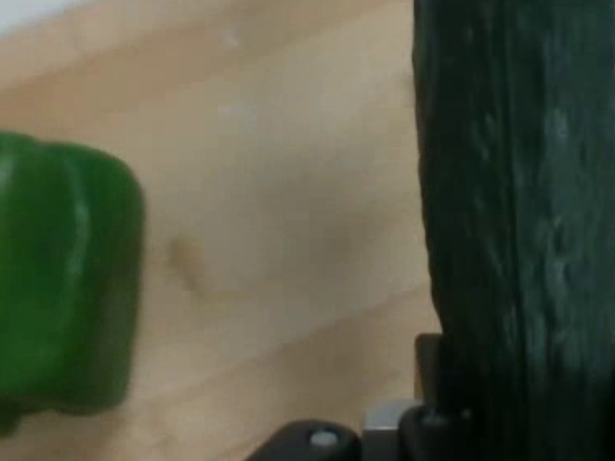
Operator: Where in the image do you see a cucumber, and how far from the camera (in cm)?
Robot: (517, 149), 14.0 centimeters
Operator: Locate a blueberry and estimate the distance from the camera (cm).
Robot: I can't answer that: there isn't a blueberry in the photo.
